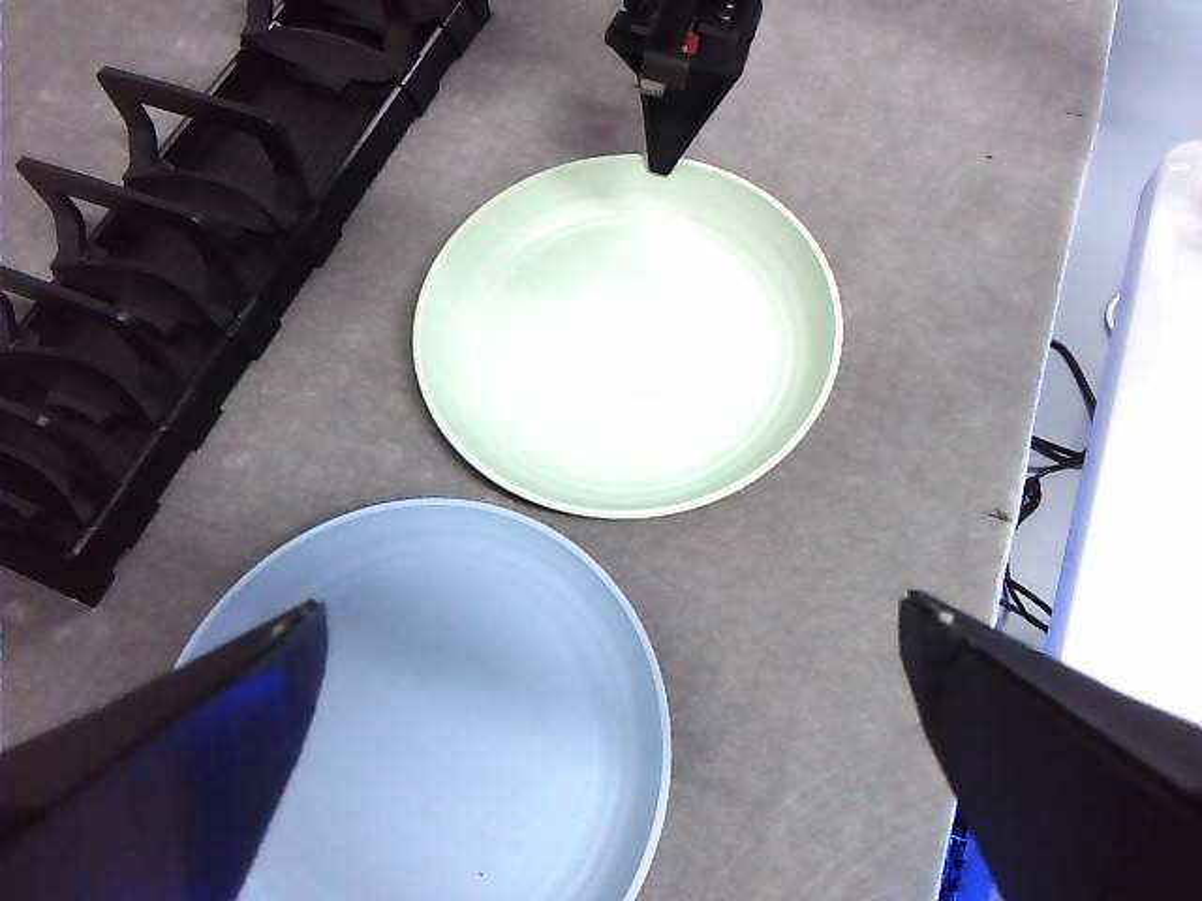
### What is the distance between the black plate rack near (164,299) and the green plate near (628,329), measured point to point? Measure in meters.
Around 0.226m.

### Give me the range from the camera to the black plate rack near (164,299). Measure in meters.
Roughly 0.417m.

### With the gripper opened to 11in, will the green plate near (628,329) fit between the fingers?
yes

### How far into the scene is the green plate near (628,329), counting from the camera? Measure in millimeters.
423mm, roughly.

